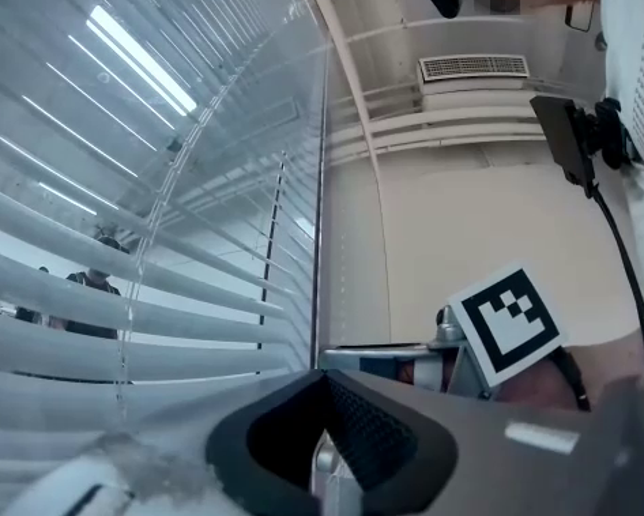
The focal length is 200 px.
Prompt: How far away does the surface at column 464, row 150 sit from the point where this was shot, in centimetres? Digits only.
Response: 176.9

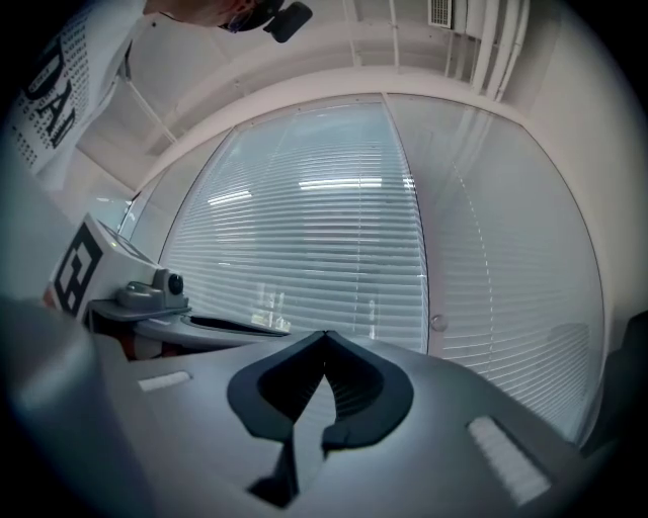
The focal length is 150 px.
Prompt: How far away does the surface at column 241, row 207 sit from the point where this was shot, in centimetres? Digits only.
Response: 52.9

